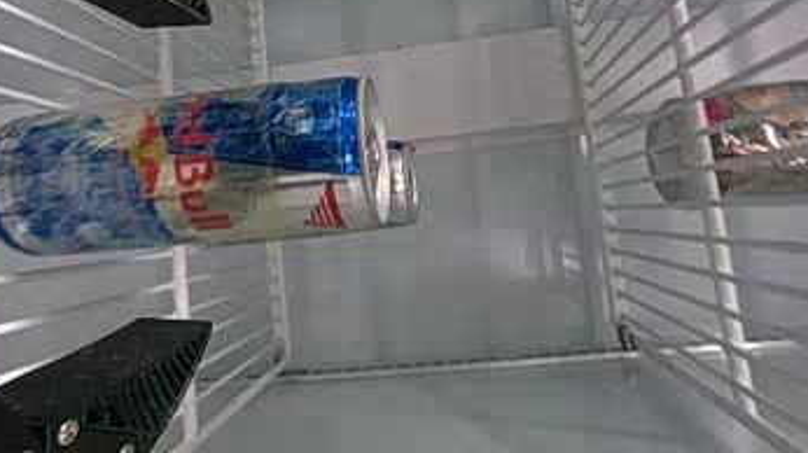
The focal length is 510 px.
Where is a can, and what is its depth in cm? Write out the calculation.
Location: (248, 164)
Endpoints: (175, 99), (189, 241)
Apparent span = √((189 − 175)² + (241 − 99)²) = 143 px
True span ≈ 4.7 cm
Distance from the camera = focal length × true span ÷ apparent span = 510 × 4.7 ÷ 143 = 16.8 cm
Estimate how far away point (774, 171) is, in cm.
24.7
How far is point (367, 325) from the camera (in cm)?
45.4
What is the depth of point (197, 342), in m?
0.159
